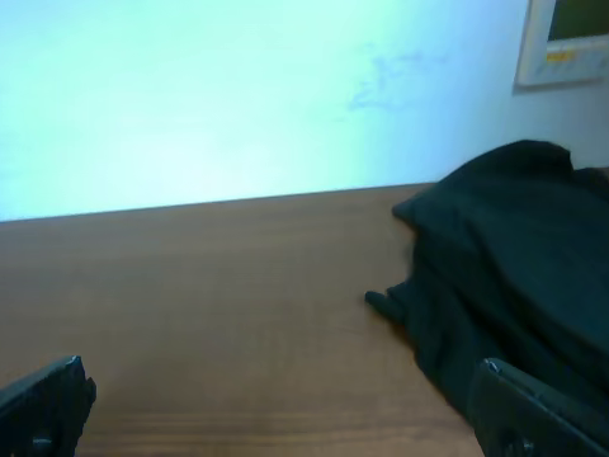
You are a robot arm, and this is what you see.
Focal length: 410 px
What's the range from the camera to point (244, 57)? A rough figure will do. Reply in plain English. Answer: Roughly 55 centimeters from the viewpoint.
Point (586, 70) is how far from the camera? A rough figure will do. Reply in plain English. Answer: About 58 centimeters from the camera.
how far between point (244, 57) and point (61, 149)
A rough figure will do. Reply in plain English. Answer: It's about 31 centimeters.
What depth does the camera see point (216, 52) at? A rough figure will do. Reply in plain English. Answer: Depth: 55 centimeters.
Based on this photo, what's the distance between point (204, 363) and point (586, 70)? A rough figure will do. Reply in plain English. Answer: They're about 62 centimeters apart.
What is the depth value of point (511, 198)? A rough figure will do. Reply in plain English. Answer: It's 56 centimeters away.
